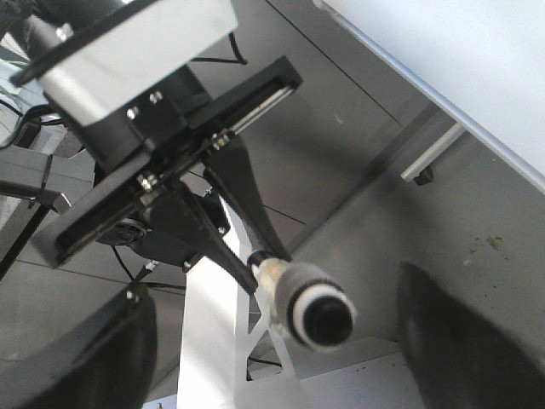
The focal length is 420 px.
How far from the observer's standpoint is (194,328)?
1.823 ft

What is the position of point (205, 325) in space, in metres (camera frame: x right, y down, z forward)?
(-0.083, 0.168, 0.544)

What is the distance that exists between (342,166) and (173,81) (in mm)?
994

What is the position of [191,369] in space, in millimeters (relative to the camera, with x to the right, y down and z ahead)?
(-105, 232, 562)

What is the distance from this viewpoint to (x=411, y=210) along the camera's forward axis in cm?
112.4

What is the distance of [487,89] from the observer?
15.12 inches

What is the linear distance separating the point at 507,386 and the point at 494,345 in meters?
0.012

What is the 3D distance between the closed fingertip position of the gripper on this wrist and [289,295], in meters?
0.023

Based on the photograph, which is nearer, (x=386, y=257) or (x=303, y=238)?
(x=386, y=257)

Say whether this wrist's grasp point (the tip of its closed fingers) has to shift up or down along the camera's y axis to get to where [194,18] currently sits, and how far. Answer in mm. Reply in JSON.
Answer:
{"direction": "up", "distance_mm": 94}

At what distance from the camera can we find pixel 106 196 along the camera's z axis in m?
0.197

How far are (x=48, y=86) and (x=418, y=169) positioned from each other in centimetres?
108.6

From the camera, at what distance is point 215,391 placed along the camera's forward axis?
532 mm

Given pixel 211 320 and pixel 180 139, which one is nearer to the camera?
pixel 180 139

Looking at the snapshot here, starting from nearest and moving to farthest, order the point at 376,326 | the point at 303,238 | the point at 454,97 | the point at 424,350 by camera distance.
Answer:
the point at 424,350
the point at 454,97
the point at 376,326
the point at 303,238

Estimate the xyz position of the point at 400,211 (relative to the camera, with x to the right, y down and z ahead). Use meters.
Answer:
(0.356, 0.046, 1.144)

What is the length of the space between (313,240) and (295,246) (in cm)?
6.2

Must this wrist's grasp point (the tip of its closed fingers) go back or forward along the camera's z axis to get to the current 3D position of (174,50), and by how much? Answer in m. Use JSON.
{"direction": "forward", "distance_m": 0.031}

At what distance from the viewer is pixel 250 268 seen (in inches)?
8.54

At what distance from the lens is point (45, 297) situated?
1.058 metres

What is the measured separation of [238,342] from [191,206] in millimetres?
361

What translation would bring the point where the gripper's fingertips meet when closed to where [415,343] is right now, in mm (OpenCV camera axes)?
(32, 4, -14)

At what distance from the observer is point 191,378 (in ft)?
1.842

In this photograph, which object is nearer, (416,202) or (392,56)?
(392,56)

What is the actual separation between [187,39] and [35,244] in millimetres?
122

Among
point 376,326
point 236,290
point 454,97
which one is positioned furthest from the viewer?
point 376,326

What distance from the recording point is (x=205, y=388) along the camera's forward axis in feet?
1.781
